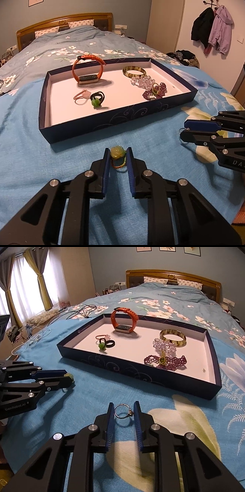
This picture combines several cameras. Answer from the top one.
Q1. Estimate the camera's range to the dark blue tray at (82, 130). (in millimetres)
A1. 145

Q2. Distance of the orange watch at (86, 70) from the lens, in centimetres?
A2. 25.9

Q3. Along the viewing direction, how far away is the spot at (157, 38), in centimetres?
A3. 183.7

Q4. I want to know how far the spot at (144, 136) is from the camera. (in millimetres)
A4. 159

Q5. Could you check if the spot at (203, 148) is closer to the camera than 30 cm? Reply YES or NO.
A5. YES

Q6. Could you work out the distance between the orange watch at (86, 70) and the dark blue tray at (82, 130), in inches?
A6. 7.2

